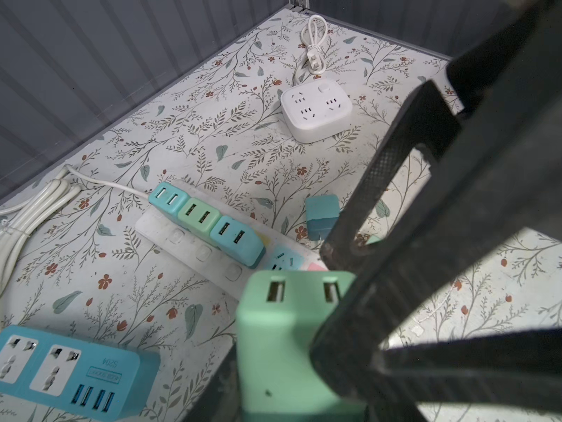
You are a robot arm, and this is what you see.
1. The white socket cube seen at column 315, row 109 and the spot at column 302, row 69: which of them is farther from the lens?
(a) the white socket cube seen at column 315, row 109
(b) the spot at column 302, row 69
(b)
2. Need depth of the spot at column 41, row 244 from the camera.
(a) 1408mm
(b) 886mm
(c) 557mm
(d) 350mm
(d)
3. Tell me how far into the scene the spot at column 218, row 16 sits, measured from the camera.
(a) 1081mm
(b) 525mm
(c) 2226mm
(d) 4581mm
(b)
4. 200mm: is the spot at column 60, row 179 farther than that from the camera?
(a) Yes
(b) No
(a)
